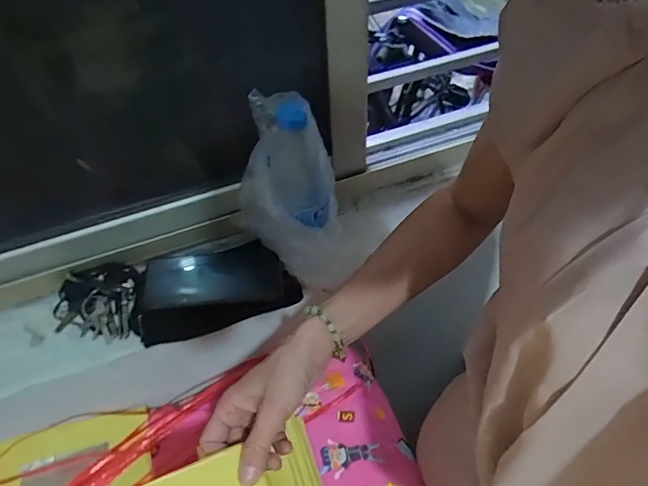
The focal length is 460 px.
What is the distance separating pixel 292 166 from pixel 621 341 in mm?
363

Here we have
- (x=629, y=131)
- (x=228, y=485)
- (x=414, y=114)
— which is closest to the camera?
(x=629, y=131)

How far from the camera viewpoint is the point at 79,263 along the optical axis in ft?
1.84

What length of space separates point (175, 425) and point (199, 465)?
272 mm

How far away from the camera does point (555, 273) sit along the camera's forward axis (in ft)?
0.75

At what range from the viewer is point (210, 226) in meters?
0.60

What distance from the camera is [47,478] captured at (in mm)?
574

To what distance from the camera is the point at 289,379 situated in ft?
1.23

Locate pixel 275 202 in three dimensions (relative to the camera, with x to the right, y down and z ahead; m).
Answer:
(-0.055, -0.046, 0.523)

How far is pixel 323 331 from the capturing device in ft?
1.32

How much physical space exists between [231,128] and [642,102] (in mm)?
466

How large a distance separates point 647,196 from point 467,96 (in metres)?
2.38

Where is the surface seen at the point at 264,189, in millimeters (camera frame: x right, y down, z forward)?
(-67, -60, 519)

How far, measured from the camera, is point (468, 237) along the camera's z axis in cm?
45.6

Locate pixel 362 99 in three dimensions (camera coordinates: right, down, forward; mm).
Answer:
(47, -174, 559)

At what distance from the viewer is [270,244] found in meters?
0.58

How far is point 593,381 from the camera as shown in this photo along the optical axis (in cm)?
21.5

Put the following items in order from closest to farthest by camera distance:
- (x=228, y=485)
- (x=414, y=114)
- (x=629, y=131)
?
(x=629, y=131)
(x=228, y=485)
(x=414, y=114)

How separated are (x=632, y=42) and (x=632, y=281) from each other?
0.345 feet

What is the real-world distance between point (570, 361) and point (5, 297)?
60.9 centimetres

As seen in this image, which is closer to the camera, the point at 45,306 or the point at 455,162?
the point at 45,306

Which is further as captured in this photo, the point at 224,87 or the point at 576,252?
the point at 224,87

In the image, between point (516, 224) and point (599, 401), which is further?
point (516, 224)
